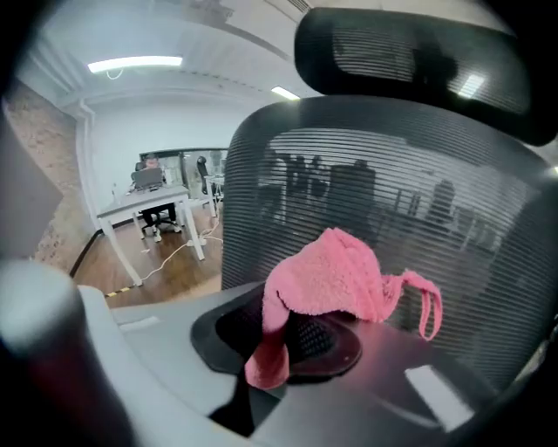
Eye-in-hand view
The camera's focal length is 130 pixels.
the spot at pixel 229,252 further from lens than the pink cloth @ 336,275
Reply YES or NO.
YES
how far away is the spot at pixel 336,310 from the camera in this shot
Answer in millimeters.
66 millimeters
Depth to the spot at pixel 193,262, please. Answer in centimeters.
122.7 centimeters
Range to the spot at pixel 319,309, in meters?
0.067 meters
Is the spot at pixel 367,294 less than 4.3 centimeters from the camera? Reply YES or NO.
NO
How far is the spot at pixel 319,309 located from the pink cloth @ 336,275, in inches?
0.9 inches
